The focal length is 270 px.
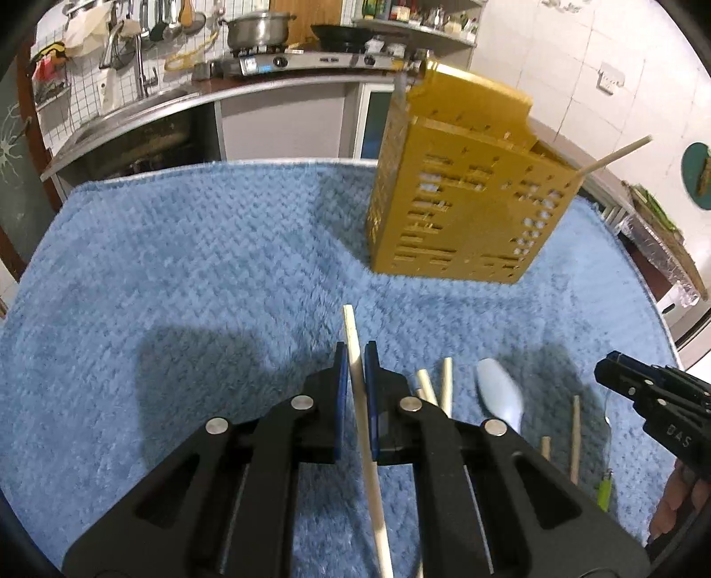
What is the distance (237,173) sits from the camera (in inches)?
11.65

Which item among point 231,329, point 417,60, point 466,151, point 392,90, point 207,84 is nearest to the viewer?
point 466,151

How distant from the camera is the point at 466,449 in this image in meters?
0.063

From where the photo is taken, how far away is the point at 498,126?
0.189 metres

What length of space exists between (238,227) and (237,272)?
0.056 m

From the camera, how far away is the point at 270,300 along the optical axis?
197mm

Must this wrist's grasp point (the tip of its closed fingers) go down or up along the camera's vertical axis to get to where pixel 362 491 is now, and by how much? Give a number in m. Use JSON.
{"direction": "down", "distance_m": 0.084}

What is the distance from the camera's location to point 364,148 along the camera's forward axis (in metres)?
1.194

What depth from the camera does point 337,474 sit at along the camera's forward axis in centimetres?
12.9

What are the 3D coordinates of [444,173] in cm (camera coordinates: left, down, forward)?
(-5.5, -6.8, 15.4)

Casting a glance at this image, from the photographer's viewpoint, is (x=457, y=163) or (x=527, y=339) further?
(x=527, y=339)

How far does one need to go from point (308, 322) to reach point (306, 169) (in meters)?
0.209

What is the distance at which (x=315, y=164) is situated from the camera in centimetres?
32.2

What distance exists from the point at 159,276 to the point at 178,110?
0.701 metres

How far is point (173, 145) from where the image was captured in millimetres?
685

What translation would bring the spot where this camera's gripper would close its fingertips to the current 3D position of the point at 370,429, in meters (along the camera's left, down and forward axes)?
(-0.005, 0.008, -0.057)

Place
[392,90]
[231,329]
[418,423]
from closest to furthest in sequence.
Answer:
[418,423] → [231,329] → [392,90]

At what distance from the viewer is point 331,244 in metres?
0.239

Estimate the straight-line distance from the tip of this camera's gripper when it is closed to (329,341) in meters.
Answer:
0.055

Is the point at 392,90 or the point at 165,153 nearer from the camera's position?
the point at 165,153

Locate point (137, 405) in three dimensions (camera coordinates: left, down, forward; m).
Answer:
(0.147, 0.082, 0.127)

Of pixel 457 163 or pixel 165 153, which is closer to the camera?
pixel 457 163

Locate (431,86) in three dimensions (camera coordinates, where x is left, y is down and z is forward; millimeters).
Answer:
(-59, -152, 167)

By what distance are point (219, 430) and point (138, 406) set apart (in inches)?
5.22

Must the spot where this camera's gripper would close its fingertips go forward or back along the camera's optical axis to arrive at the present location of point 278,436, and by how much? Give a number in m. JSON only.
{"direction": "back", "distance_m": 0.067}

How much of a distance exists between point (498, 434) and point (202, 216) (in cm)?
28.9

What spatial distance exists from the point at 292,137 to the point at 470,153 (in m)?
1.024
